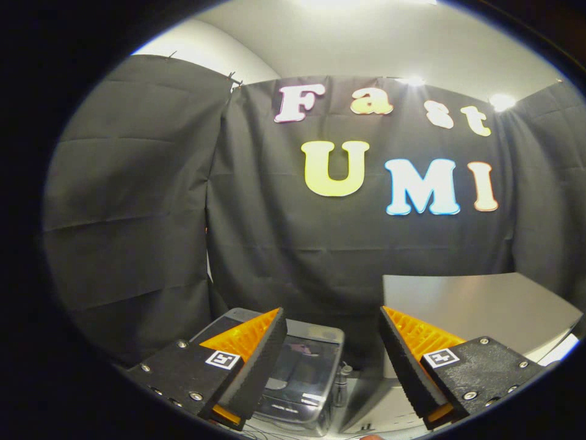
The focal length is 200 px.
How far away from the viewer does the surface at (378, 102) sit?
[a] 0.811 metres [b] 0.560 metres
a
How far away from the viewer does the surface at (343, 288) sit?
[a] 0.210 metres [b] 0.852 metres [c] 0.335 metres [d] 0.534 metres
b
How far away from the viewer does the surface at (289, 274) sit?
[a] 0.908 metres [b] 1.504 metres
a
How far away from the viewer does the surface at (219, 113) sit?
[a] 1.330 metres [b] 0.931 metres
b
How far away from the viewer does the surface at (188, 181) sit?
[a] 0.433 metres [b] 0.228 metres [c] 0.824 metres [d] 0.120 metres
c
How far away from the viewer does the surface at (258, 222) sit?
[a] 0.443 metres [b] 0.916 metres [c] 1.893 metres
b
